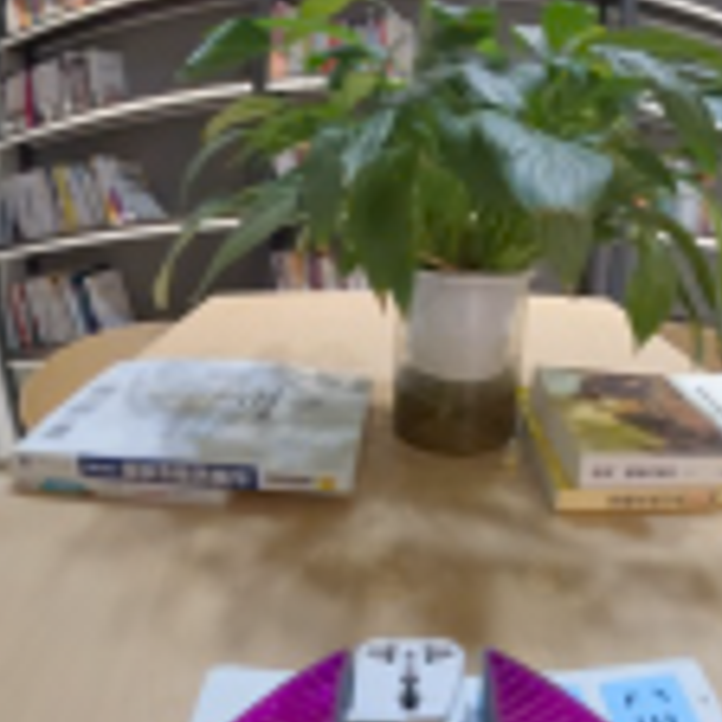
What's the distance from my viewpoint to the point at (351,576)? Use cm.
It's 28.1 cm away.

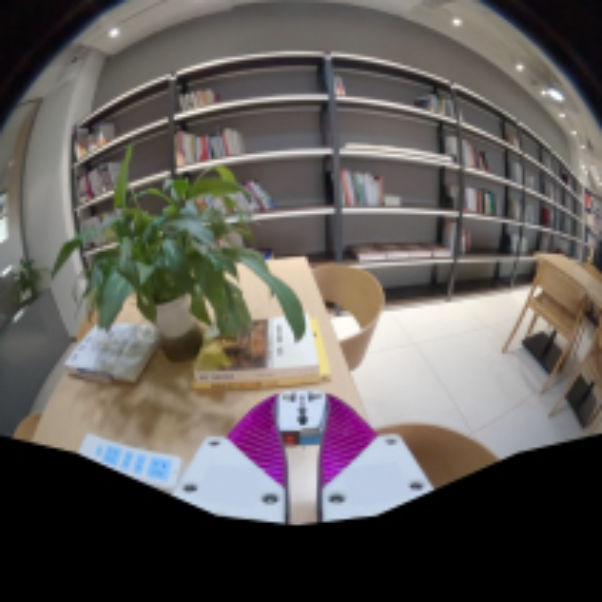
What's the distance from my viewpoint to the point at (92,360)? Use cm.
It's 38.8 cm away.

